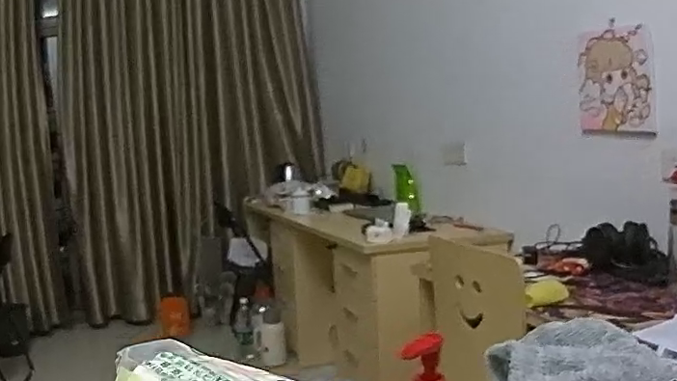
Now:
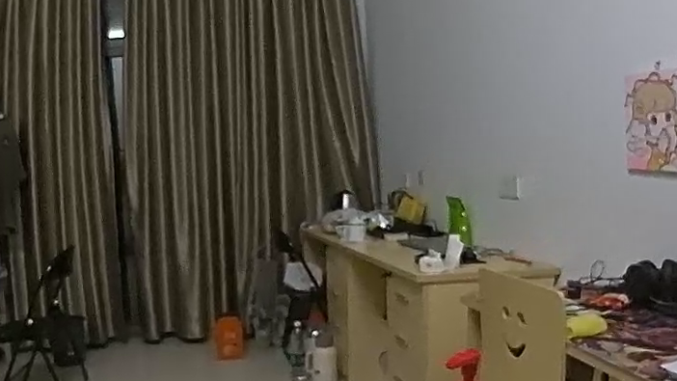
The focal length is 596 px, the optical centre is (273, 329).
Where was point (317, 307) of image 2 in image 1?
[263, 282]
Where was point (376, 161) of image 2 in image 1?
[319, 131]
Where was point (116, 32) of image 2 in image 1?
[50, 11]
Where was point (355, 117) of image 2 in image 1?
[296, 87]
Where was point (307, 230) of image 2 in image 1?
[250, 204]
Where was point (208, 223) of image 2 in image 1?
[149, 202]
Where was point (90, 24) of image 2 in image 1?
[23, 5]
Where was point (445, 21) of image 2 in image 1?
out of view
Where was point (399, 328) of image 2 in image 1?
[348, 301]
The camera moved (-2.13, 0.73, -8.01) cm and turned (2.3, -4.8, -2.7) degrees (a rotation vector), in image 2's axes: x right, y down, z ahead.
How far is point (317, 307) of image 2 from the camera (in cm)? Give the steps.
In image 1: (263, 282)
Lens distortion: small
With the camera's turn undone = (263, 282) rotated by (-2.3, 4.8, 2.7) degrees = (315, 307)
Disparity in x = 315 − 317 = -2 px, too small to triangulate
Depth ≈ 328.9 cm
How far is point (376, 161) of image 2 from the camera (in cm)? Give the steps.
In image 1: (319, 131)
Lens distortion: too large to triangulate
Depth ≈ 384.5 cm
